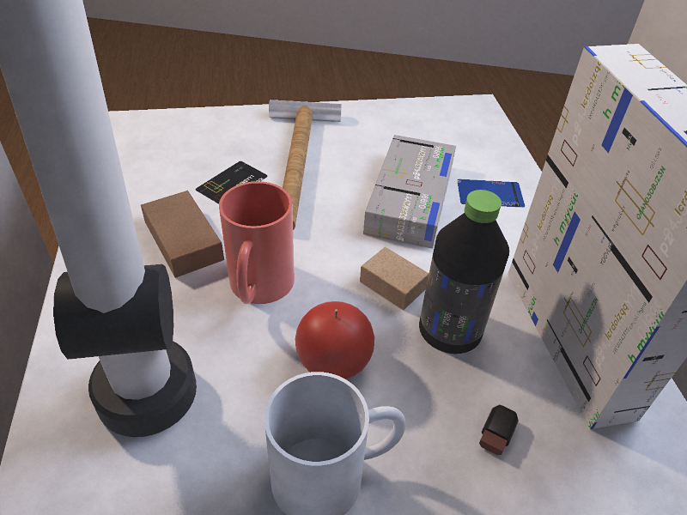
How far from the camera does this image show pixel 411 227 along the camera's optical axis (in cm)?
71.8

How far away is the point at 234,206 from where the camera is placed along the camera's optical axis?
63.7 cm

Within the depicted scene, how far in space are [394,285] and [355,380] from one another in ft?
0.381

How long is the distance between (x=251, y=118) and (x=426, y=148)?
28.6 centimetres

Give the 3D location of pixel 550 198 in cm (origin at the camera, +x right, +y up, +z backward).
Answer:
(20.4, 5.8, -58.9)

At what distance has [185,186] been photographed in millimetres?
800

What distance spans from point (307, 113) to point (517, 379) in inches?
19.82

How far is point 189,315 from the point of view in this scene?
0.645 meters

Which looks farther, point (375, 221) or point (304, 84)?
point (304, 84)

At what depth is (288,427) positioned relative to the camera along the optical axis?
1.676 feet

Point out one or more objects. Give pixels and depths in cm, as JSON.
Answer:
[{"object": "card", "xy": [229, 180], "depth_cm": 81.2}, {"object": "mug", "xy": [320, 433], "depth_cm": 53.7}, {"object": "plug", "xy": [498, 429], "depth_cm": 54.4}, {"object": "box", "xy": [182, 233], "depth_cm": 69.2}]

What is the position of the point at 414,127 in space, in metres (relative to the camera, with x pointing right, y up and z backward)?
(0.109, 0.201, -0.924)

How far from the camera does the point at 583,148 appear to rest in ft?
1.722

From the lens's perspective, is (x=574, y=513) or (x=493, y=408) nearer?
(x=574, y=513)

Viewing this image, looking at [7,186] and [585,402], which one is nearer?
[585,402]

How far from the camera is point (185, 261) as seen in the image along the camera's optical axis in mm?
673

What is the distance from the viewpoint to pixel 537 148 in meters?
2.539

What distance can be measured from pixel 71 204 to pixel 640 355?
1.453 ft
